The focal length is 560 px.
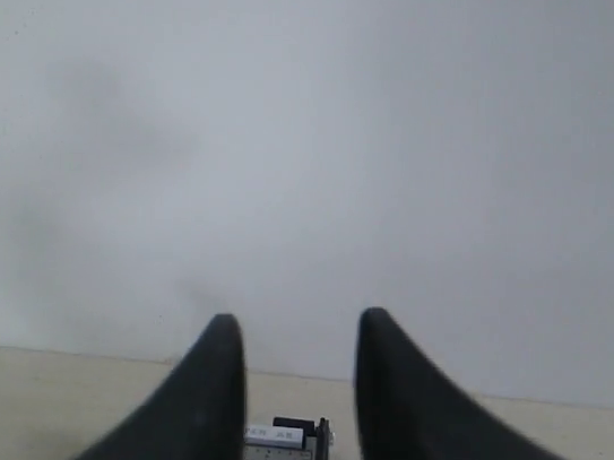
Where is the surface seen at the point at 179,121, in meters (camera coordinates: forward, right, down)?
(0.589, -0.137, -0.116)

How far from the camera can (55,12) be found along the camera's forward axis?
55.4 centimetres

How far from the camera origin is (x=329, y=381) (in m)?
0.71

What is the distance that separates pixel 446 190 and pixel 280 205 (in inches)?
7.04

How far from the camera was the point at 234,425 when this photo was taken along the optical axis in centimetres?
10.3

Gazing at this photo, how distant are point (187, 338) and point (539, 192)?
445mm

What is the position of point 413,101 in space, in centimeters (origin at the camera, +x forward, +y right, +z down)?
(55.8, 10.7, -13.0)

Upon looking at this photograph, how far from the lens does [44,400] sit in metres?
0.64

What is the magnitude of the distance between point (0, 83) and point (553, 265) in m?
0.63

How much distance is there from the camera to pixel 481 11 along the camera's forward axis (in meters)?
0.52

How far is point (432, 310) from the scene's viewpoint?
655mm

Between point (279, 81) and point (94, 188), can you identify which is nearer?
point (279, 81)

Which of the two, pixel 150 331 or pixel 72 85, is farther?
pixel 150 331

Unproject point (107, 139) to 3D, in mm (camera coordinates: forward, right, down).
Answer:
(605, -218, -99)

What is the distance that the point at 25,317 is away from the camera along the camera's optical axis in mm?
713

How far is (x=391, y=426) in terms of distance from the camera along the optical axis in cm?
8.6

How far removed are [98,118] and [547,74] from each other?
46.1 cm

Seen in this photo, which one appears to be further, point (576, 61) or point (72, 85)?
point (72, 85)

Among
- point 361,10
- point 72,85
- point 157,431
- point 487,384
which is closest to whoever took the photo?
point 157,431

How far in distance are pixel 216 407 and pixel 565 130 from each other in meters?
0.56

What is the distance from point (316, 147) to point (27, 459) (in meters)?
0.42

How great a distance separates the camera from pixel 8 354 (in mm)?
715

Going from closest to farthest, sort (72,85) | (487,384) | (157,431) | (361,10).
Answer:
(157,431) → (361,10) → (72,85) → (487,384)
